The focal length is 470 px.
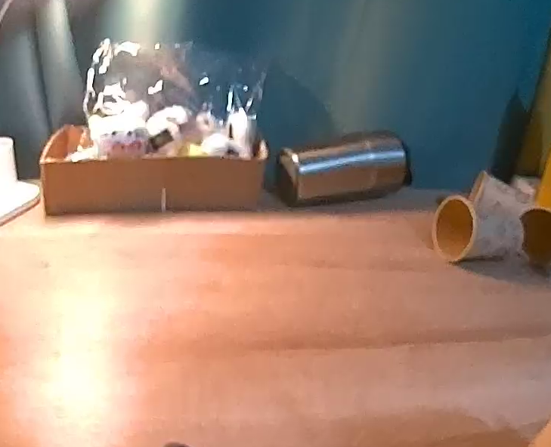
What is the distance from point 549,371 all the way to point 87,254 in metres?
0.430

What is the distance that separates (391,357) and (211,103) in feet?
1.224

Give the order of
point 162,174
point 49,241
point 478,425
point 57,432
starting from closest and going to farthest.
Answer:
point 57,432, point 478,425, point 49,241, point 162,174

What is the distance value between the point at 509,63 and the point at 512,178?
0.204 metres

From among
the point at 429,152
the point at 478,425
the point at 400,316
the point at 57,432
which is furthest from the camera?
the point at 429,152

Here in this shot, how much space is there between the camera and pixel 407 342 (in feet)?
1.131

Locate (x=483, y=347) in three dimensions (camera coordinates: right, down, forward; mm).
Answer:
(170, 100, 344)

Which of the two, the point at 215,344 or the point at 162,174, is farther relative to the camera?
the point at 162,174

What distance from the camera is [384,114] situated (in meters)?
0.634

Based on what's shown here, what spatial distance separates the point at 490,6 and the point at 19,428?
70.9cm

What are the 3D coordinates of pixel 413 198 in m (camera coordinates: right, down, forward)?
(0.191, -0.037, 0.632)

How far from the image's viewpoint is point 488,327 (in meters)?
0.371

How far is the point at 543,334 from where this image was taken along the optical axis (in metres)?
0.366

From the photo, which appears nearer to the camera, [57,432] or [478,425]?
[57,432]

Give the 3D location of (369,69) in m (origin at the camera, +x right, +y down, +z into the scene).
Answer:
(0.117, -0.214, 0.603)

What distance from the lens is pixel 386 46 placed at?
58.8 centimetres

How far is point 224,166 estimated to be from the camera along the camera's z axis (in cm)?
50.6

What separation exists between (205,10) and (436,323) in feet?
1.466

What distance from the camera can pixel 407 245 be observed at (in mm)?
501

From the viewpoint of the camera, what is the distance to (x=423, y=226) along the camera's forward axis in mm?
549

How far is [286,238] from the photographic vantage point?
48.6 centimetres

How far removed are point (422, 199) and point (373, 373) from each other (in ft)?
1.253

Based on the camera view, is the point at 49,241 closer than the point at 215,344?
No
